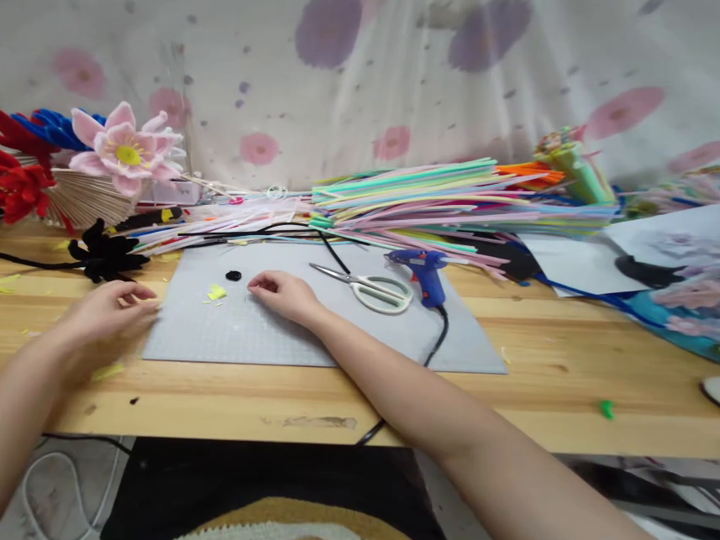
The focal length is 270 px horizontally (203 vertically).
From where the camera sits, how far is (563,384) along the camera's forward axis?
0.43 metres

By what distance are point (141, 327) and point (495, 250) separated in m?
0.61

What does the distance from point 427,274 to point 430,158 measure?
1.191 ft

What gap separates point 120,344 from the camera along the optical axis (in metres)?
0.25

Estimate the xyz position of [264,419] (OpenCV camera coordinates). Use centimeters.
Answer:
(-9.5, 20.8, 25.3)

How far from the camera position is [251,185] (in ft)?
1.86

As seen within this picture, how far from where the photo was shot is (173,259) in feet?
1.23

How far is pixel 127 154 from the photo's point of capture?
0.26 m

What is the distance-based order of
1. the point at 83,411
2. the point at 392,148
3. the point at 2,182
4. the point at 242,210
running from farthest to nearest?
the point at 392,148 → the point at 242,210 → the point at 2,182 → the point at 83,411

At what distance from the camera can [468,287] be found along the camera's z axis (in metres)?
0.54

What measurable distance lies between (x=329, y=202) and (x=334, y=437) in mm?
478

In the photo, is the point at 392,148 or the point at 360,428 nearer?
the point at 360,428

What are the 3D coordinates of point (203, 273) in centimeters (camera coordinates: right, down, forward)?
(-24.2, 0.5, 37.1)

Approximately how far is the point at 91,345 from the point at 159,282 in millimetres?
144

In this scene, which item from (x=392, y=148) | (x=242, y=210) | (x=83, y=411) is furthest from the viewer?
(x=392, y=148)

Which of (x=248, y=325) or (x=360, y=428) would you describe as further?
(x=248, y=325)

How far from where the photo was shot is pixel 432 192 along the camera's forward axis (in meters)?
0.53

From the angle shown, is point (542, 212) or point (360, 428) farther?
point (542, 212)

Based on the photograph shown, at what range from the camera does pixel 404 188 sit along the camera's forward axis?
53.6 cm

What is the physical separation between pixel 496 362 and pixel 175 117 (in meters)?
0.70

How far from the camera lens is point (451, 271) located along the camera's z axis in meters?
0.56

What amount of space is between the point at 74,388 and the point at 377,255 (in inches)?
20.07

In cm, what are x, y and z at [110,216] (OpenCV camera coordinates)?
(-42.3, -13.0, 35.5)
